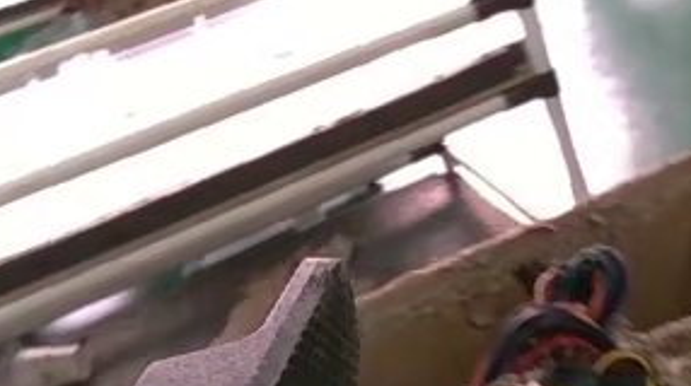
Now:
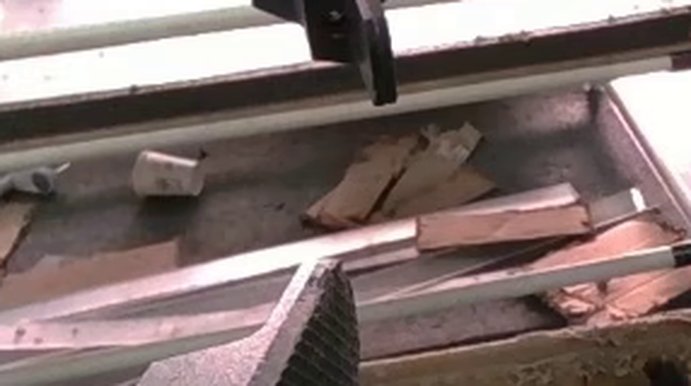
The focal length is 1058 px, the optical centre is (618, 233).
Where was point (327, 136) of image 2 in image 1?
[201, 288]
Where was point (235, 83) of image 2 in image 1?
[88, 232]
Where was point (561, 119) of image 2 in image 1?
[427, 206]
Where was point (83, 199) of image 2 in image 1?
out of view
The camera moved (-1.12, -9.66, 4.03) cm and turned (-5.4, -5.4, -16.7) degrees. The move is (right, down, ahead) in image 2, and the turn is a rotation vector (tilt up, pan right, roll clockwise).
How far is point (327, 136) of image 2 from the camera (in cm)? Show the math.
Match in image 1: (201, 288)
Lens distortion: small
Corrected for the turn = (201, 288) rotated by (5.4, 5.4, 16.7) degrees = (325, 85)
Parallax in y = 85 - 136 = -51 px
Pixels from centre = 85 - 233 = -148 px
Depth = (focal length × move down - pixels from centre × move ahead) / parallax = (1058 × (-9.66) - (-148) × 4.03) / (-51) = (-10220.28 - (-596.44)) / (-51) = -9623.84 / (-51) = 188.7 cm
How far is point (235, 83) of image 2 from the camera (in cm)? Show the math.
Match in image 1: (88, 232)
Lens distortion: small
Corrected for the turn = (88, 232) rotated by (5.4, 5.4, 16.7) degrees = (237, 1)
Parallax in y = 1 - 83 = -82 px
Pixels from centre = 1 - 233 = -232 px
Depth = (focal length × move down - pixels from centre × move ahead) / parallax = (1058 × (-9.66) - (-232) × 4.03) / (-82) = (-10220.28 - (-934.96)) / (-82) = -9285.32 / (-82) = 113.2 cm
